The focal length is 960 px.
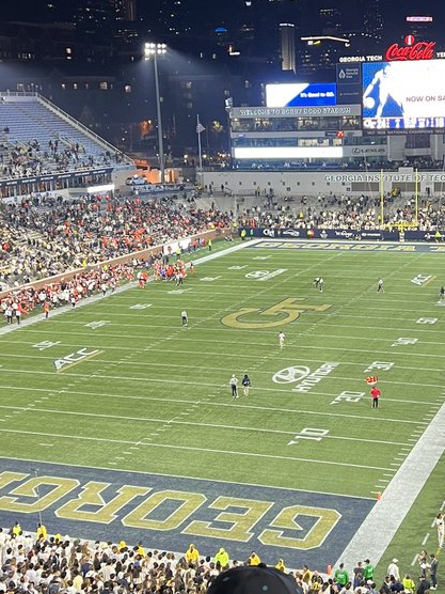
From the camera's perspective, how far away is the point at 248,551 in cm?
1985

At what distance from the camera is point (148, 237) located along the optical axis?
61.3 meters

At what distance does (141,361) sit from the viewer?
35161 mm

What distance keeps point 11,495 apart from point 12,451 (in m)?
3.09

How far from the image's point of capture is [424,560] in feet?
60.2

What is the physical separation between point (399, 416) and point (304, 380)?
4.67 metres

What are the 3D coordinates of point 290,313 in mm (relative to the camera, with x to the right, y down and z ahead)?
(3036, 728, 42203)

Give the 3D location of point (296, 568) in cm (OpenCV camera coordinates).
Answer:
(147, 539, 1903)

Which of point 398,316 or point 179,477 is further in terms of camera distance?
point 398,316

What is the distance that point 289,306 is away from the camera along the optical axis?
43763 mm

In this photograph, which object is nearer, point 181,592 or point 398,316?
point 181,592

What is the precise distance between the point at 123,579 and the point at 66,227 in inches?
1798

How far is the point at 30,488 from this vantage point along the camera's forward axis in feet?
78.5

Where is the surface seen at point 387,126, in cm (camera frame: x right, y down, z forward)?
(1335, -1375, 7619)

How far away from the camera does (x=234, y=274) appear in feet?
174

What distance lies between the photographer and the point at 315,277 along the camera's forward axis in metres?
51.2

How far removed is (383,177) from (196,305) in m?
36.8

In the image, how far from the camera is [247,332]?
38992mm

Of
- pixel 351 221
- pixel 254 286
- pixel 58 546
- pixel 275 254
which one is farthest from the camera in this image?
pixel 351 221

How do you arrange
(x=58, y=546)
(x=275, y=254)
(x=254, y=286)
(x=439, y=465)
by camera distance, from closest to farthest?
(x=58, y=546), (x=439, y=465), (x=254, y=286), (x=275, y=254)

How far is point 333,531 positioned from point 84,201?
178 ft

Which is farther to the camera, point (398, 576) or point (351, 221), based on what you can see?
point (351, 221)

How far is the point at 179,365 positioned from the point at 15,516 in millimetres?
12732
